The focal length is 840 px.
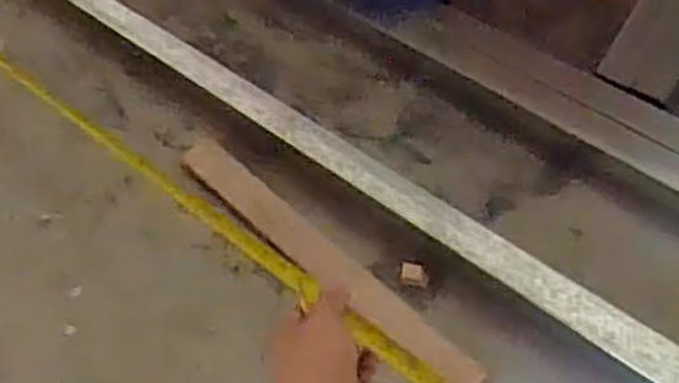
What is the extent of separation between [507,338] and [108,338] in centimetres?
45.7

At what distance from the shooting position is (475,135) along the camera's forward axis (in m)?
1.06

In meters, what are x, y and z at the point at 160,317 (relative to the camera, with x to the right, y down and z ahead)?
(-0.209, 0.146, 0.993)

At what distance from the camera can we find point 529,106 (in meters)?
1.09

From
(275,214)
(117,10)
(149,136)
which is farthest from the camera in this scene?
(117,10)

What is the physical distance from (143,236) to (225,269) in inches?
4.71

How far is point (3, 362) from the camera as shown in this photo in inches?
38.25

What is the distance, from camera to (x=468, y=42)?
117.6 cm

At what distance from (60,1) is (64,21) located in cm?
4.1

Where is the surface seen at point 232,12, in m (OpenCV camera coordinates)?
(-0.160, -0.269, 1.253)

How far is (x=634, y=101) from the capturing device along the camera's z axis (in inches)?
41.73

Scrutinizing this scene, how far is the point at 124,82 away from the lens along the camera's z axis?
1216 millimetres

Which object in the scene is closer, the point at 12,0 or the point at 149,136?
the point at 149,136

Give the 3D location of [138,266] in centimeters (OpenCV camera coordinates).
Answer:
(-24.3, 9.1, 102.6)

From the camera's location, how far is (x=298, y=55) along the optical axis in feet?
4.00

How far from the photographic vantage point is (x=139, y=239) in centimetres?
104.7

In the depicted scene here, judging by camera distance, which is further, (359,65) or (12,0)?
(12,0)

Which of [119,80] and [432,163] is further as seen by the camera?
[119,80]

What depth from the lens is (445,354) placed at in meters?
0.89

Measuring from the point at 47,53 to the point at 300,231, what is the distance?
526 mm

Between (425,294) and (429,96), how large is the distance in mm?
320

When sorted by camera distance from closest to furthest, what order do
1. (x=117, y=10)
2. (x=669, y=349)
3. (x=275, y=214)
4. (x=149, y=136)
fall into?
(x=669, y=349) < (x=275, y=214) < (x=149, y=136) < (x=117, y=10)

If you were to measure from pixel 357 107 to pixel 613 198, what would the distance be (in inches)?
14.20
